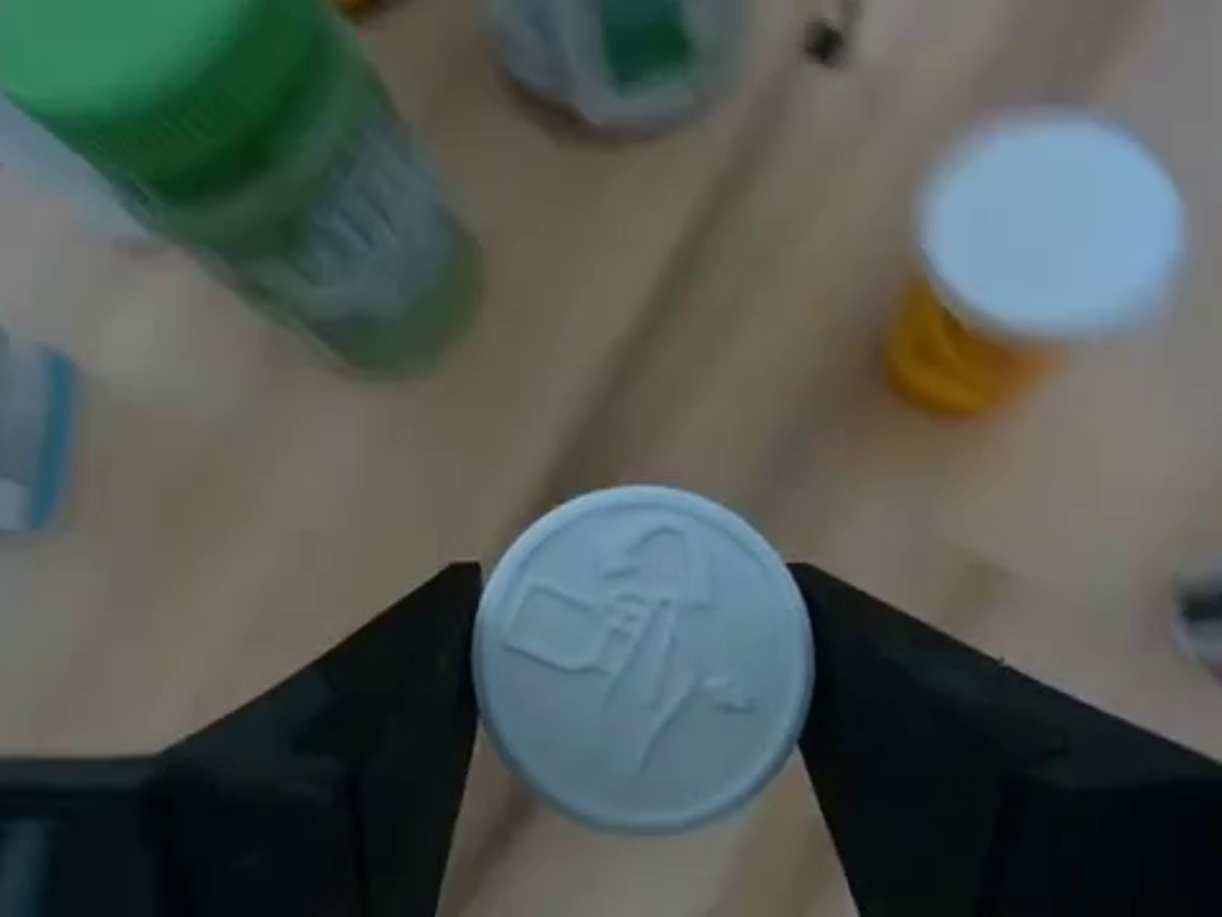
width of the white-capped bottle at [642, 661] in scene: 1.5 inches
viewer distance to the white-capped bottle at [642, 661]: 3.5 inches
